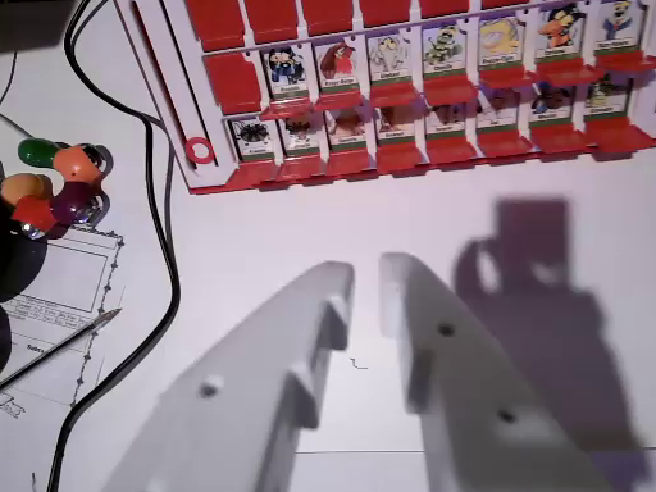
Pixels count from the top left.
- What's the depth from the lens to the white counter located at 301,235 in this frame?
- 30.7 centimetres
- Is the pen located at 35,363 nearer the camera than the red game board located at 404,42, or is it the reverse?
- the red game board
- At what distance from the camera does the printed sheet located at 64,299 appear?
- 32.9 centimetres
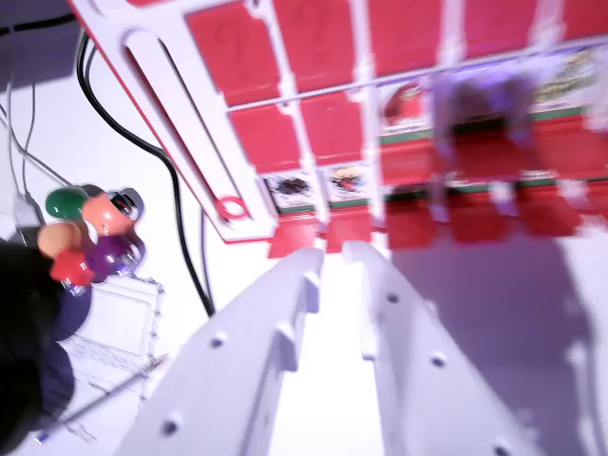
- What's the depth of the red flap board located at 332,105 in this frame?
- 14.2 centimetres
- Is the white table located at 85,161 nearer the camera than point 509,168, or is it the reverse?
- point 509,168
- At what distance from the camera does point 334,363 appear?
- 21.2 centimetres
